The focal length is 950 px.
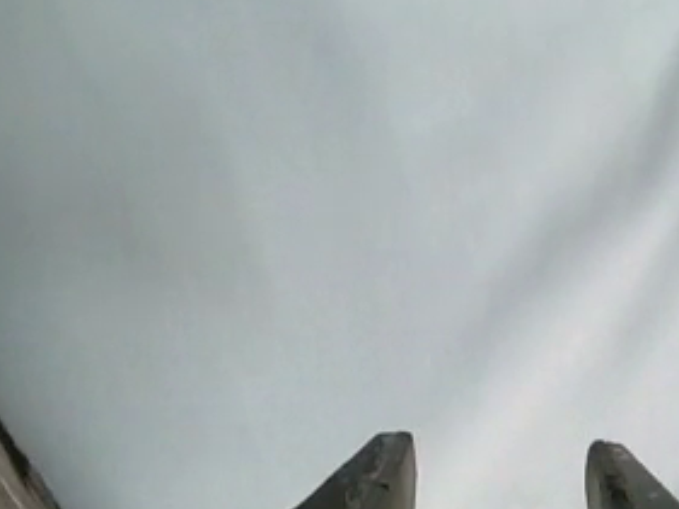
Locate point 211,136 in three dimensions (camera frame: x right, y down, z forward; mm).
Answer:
(-27, -26, 222)

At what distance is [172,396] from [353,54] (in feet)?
0.31

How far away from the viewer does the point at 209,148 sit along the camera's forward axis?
223 mm

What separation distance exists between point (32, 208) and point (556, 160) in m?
0.15

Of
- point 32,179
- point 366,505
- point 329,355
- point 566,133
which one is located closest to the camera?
point 366,505

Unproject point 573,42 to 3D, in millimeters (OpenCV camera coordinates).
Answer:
(68, -62, 271)

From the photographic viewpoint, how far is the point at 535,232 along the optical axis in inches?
11.08

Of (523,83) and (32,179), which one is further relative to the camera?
(523,83)

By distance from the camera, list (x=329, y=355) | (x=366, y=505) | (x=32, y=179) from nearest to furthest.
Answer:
(x=366, y=505) < (x=32, y=179) < (x=329, y=355)

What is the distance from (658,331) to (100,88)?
20.7 centimetres

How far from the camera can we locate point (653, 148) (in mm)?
300

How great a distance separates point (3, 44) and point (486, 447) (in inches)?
6.95

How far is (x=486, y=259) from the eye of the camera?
0.900 ft

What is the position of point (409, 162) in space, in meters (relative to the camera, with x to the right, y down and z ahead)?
(0.019, -0.024, 0.252)

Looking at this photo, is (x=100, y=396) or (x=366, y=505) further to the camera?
(x=100, y=396)

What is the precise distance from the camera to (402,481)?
0.13 meters

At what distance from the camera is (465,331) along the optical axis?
10.89 inches

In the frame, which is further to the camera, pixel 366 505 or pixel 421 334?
pixel 421 334

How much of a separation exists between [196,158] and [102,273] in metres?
0.03

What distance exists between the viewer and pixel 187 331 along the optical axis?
23.1 cm

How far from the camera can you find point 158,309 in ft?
0.74

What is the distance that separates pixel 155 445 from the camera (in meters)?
0.23
